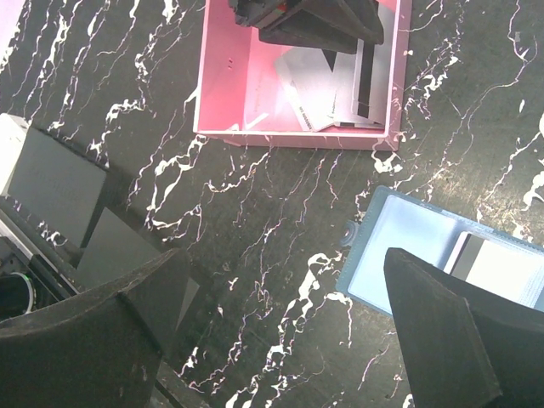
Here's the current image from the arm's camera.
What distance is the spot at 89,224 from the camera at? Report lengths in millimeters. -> 451 millimeters
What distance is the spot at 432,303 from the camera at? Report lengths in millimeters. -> 96 millimeters
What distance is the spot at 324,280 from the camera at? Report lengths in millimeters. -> 351 millimeters
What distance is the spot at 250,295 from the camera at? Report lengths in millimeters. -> 384 millimeters
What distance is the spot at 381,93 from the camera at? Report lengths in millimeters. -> 299 millimeters
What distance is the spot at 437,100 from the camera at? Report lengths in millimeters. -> 312 millimeters
